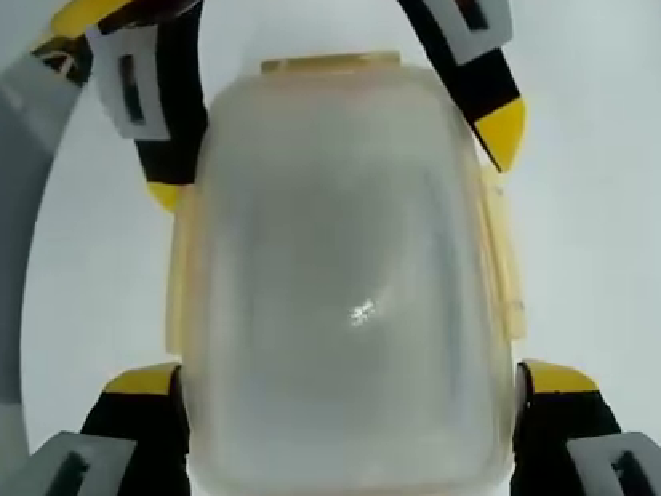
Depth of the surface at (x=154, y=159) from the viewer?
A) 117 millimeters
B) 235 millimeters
A
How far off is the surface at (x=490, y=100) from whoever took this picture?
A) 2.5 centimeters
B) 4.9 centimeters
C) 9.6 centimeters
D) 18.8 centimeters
C
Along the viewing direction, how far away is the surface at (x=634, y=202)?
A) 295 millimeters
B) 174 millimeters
B
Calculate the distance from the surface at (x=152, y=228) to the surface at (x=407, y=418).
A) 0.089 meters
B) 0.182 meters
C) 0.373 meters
B
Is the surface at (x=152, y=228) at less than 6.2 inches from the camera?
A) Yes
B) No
B
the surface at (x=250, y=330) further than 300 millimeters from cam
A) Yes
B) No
B
